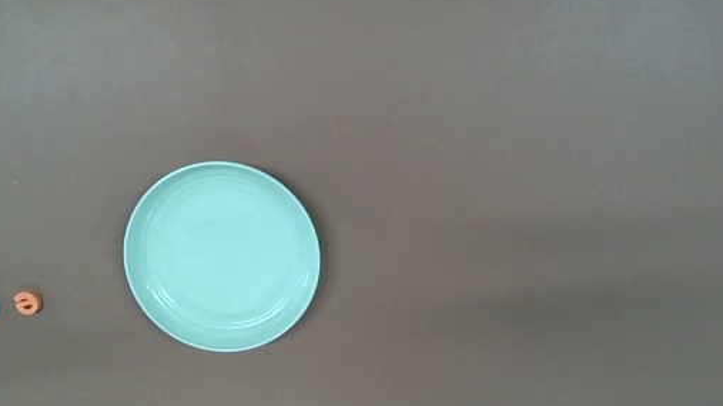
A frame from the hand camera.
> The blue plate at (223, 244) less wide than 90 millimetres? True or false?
False.
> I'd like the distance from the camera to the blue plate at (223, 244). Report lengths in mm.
Close to 574 millimetres.
